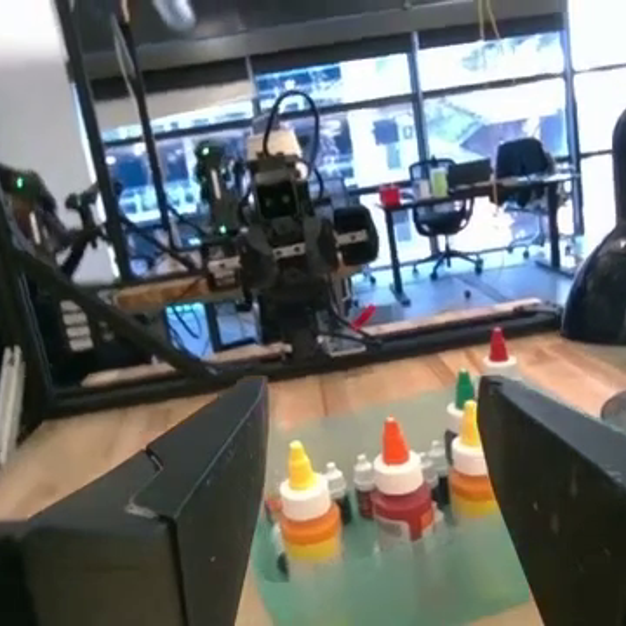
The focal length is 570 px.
Figure out whether the bottle at (400,501) lies left or right of the hand. Answer in a sentence. Answer: Pretty sure it's right.
vertical offset of the bottle at (400,501) from the tool axis in the end effector's frame? A rough figure will do. Answer in a sentence. Answer: Shift 16 cm down to line up.
what is distance of the bottle at (400,501) to the camera
A rough figure will do. Tell me briefly. Answer: Roughly 32 cm from the viewpoint.
